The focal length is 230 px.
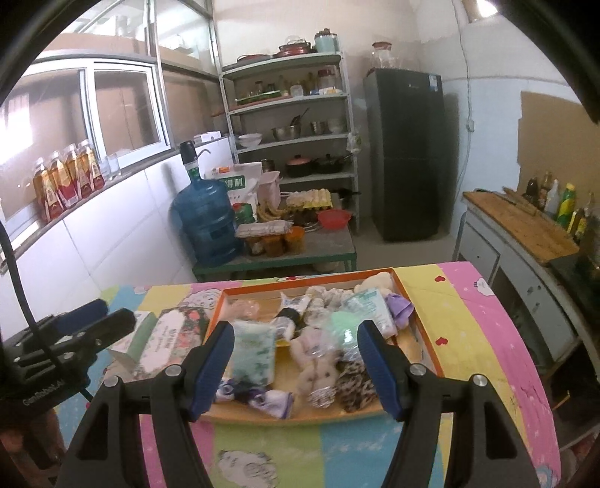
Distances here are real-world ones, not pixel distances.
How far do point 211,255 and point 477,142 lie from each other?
1965 millimetres

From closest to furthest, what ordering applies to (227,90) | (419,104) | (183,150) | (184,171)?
(183,150), (184,171), (419,104), (227,90)

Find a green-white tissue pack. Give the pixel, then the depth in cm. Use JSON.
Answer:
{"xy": [253, 351], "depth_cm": 25.2}

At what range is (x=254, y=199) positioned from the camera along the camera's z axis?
4.382ft

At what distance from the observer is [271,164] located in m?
1.879

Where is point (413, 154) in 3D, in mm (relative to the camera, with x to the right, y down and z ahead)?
(904, -838, 1489)

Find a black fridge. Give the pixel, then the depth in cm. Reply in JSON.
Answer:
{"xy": [406, 154], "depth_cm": 149.3}

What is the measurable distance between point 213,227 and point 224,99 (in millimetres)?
1238

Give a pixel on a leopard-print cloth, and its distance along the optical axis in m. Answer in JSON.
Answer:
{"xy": [356, 382], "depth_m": 0.218}

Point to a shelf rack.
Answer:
(294,142)

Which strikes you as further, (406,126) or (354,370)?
(406,126)

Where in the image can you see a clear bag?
(345,329)

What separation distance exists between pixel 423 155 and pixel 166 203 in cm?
179.5

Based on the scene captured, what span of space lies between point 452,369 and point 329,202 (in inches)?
50.89

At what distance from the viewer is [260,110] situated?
5.663 feet

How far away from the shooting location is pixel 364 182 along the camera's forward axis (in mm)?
2111

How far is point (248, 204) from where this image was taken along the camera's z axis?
129.4 centimetres

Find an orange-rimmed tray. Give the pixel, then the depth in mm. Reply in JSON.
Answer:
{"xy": [405, 341], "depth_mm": 272}

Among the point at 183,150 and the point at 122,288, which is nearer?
the point at 122,288

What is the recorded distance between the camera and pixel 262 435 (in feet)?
0.679

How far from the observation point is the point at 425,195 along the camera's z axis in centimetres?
167.3

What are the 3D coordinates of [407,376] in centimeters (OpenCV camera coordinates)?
(4.3, 4.4, 7.4)

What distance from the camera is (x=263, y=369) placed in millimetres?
246
